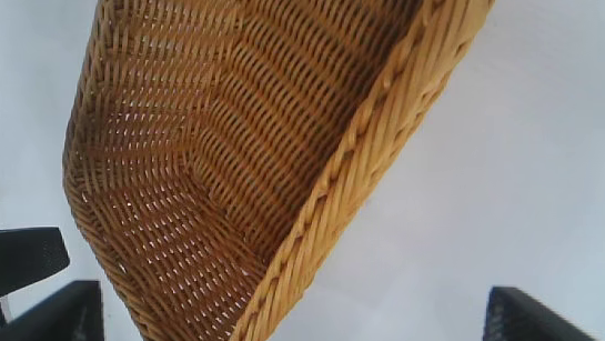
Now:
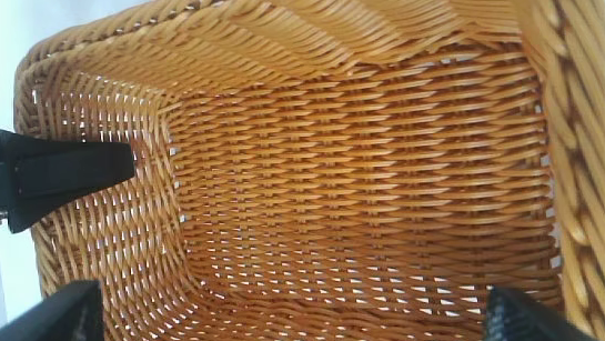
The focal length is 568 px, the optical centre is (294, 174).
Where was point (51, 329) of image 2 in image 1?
on the gripper
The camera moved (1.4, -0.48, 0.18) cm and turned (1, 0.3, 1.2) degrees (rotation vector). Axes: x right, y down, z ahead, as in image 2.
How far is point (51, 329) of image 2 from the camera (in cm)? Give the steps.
Match in image 1: it moves with the camera, so can't triangulate
Depth ≈ 9.6 cm
